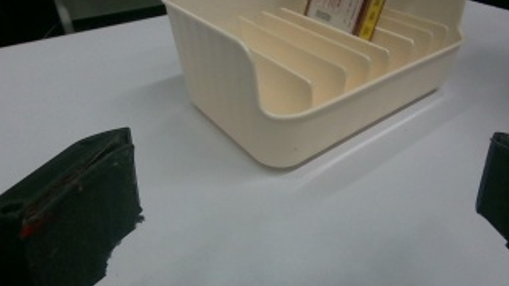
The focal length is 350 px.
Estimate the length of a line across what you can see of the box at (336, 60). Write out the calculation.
Physical size ≈ 24.1 cm
Edges: (186, 85), (463, 39)
Apparent size = √((463 − 186)² + (85 − 39)²) = 281 px
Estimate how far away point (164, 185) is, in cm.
23.2
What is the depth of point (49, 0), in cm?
153.9
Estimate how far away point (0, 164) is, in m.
0.246
